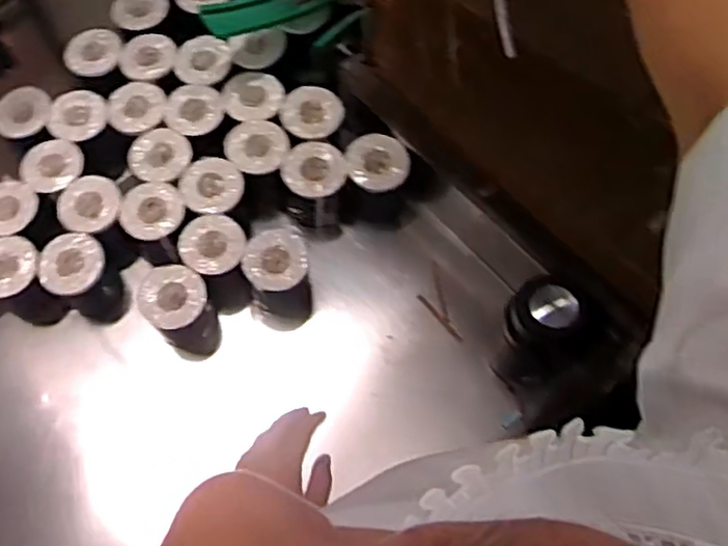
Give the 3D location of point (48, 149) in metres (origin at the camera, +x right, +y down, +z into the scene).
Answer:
(-0.493, -0.192, 1.029)

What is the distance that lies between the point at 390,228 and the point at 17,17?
0.778 meters

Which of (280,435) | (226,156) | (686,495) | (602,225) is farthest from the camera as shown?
(226,156)

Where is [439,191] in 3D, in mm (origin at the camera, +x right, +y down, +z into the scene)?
(112, -126, 1097)

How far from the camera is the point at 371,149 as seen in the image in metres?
1.043

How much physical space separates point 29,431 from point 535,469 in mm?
936

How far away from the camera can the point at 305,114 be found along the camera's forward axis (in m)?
1.058

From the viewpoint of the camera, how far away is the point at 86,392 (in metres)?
1.055

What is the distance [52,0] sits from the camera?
151.9 cm

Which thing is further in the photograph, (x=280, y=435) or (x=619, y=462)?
(x=280, y=435)

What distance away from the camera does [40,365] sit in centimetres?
103.7

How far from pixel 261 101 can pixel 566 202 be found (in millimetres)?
486

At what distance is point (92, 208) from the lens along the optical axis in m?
0.994

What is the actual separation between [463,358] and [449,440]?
0.124m

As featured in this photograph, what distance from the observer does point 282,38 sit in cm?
111.3

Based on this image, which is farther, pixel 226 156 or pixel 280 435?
pixel 226 156

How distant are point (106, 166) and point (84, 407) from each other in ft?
1.415

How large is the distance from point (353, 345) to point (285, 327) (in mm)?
114

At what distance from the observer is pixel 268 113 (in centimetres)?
106.8

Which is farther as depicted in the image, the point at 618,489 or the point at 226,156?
the point at 226,156

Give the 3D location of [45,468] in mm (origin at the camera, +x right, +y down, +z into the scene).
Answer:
(-496, 305, 1022)

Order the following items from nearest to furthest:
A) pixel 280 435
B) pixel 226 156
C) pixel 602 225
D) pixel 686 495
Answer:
pixel 686 495
pixel 280 435
pixel 602 225
pixel 226 156

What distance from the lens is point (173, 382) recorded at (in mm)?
1108
